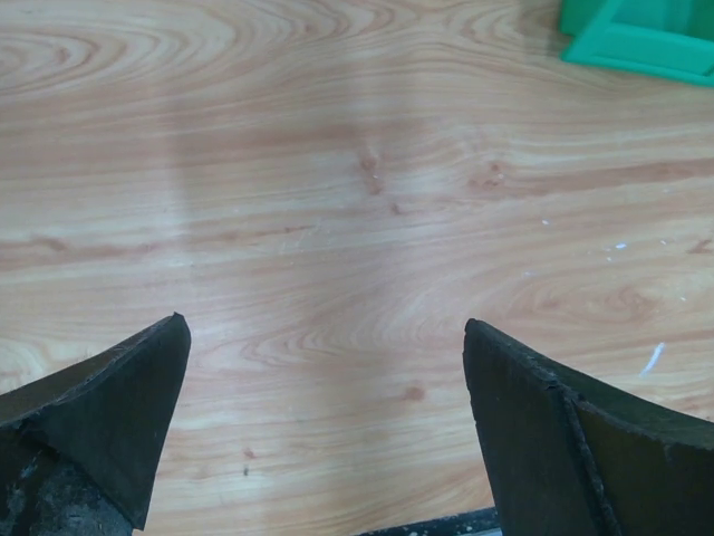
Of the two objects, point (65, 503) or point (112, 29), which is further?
point (112, 29)

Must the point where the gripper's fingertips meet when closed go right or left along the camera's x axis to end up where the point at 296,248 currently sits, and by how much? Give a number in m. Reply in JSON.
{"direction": "left", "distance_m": 0.032}

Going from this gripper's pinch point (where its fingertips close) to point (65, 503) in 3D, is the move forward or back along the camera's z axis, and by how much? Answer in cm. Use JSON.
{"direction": "back", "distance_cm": 7.2}

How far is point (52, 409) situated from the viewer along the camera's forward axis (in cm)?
7.5

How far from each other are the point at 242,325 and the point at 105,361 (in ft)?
0.774

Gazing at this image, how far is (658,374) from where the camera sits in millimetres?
422

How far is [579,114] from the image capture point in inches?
14.12

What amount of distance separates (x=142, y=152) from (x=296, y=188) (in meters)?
0.100

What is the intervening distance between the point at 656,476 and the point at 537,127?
32.8 centimetres

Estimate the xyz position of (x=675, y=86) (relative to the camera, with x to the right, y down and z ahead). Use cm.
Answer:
(23.6, -13.5, 37.2)

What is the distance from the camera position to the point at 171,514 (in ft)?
1.143

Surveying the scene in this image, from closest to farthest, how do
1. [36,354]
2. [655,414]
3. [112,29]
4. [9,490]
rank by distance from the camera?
[9,490], [655,414], [112,29], [36,354]

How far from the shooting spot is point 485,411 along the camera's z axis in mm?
128

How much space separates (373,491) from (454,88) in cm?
30.9

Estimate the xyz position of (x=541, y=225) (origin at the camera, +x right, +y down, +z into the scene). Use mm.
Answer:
(137, -32, 369)

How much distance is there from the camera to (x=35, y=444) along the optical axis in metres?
0.068

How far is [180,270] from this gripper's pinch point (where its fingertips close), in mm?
200

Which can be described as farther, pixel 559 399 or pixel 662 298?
pixel 662 298

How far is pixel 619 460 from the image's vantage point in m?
0.073

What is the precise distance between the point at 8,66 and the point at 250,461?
304 millimetres

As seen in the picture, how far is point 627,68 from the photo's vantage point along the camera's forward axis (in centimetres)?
32.9

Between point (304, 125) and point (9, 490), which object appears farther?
point (304, 125)

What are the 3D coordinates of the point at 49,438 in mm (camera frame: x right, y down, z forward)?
(-48, 27, 72)

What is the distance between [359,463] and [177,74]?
307mm

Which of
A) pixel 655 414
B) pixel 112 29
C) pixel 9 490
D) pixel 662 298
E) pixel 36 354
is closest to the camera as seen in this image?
pixel 9 490

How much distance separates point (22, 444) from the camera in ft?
0.214

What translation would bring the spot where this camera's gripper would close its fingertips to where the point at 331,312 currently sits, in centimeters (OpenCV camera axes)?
(-0.8, 1.3, 19.7)
